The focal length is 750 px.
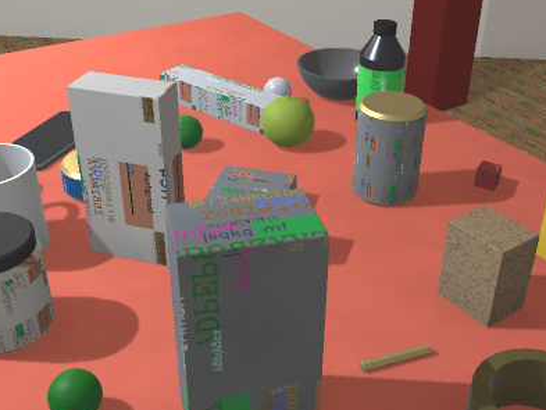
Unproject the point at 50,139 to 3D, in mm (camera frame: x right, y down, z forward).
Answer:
(-279, -82, 949)

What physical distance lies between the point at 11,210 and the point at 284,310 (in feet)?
1.09

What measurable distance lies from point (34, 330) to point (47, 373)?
0.04m

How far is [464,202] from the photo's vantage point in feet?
2.76

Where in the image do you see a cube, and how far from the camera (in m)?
[488, 175], 0.858 m

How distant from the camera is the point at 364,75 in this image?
980 millimetres

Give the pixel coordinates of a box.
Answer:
(127,161)

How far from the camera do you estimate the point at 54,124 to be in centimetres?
98.7

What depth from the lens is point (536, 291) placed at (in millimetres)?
701

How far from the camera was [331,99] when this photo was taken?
1077mm

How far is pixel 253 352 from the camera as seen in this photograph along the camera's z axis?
498 mm

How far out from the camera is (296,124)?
91.7 cm

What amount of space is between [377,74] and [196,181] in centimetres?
28.0

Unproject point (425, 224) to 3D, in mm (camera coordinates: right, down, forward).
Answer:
(165, 21, 800)

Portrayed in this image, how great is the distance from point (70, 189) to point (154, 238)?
0.541ft

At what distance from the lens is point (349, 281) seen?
2.337ft

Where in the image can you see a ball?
(189, 131)
